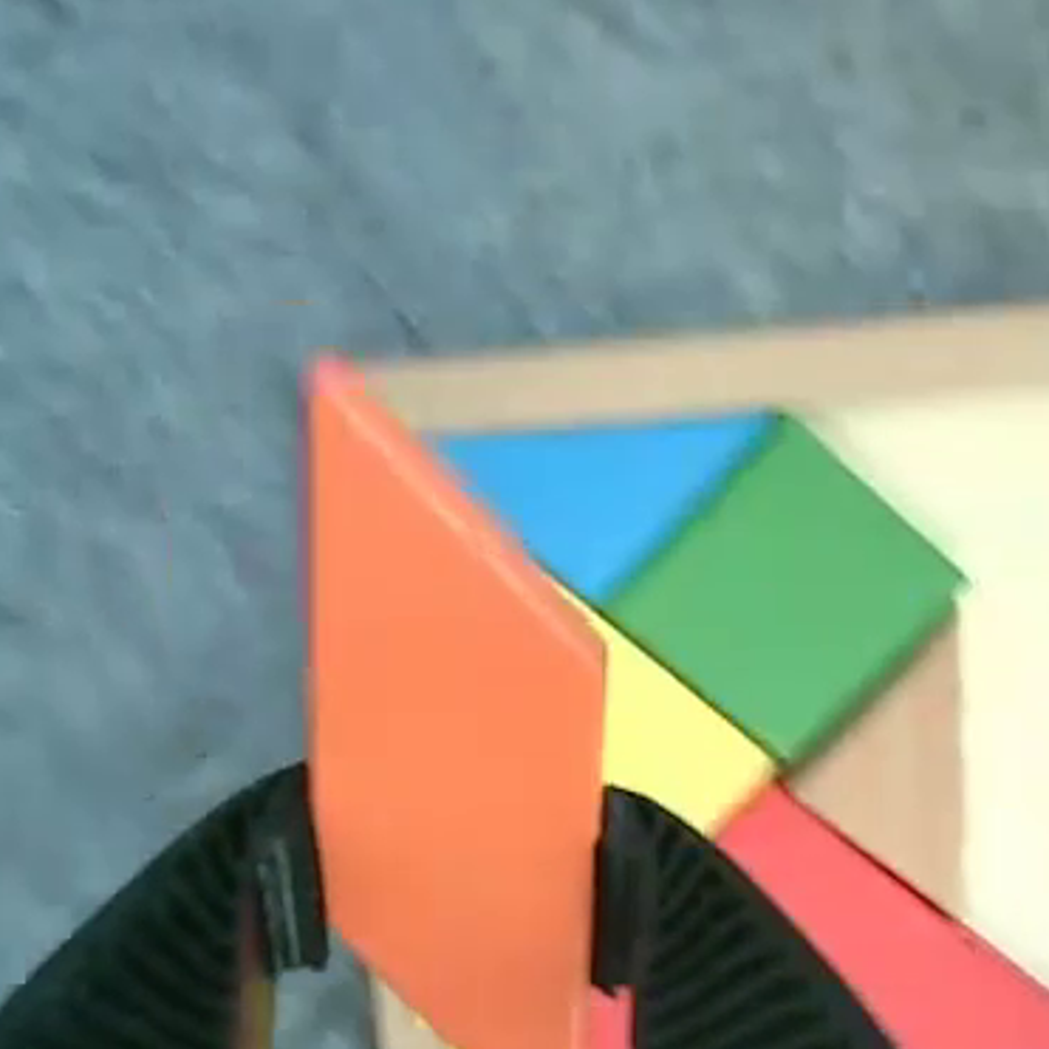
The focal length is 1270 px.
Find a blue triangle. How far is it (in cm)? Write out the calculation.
Location: (595, 499)
Edges: (604, 426), (616, 590)
Apparent size = sqrt((616 - 604)^2 + (590 - 426)^2) = 164 px
Physical size: about 2.2 cm
Depth = focal length * physical size / apparent size = 1270 * 2.2 / 164 = 17.0 cm
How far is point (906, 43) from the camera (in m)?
0.16
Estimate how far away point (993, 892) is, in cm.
18.6
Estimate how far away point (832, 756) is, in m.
0.18
